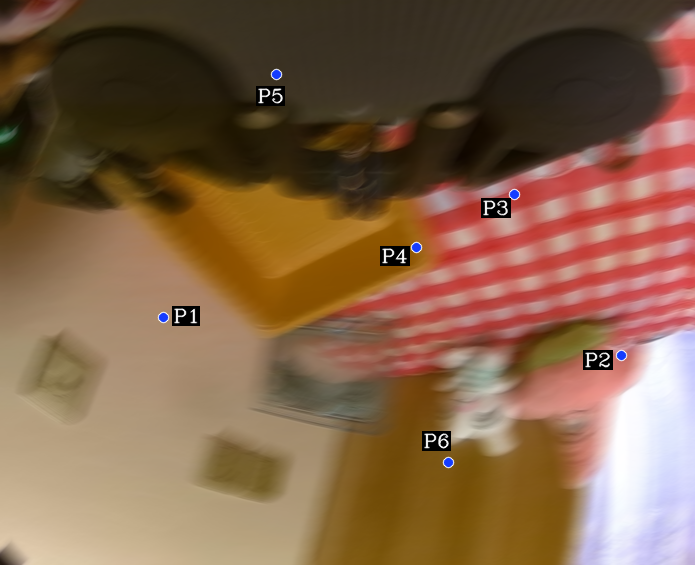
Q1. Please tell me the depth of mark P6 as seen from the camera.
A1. 49.8 centimeters.

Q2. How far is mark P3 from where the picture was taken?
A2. 28.1 centimeters.

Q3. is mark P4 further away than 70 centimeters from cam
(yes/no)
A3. No.

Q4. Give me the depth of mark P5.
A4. 4.7 centimeters.

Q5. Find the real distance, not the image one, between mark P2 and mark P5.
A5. 49.2 centimeters.

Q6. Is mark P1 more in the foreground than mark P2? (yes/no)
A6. No.

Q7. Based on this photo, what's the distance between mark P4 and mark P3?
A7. 11.3 centimeters.

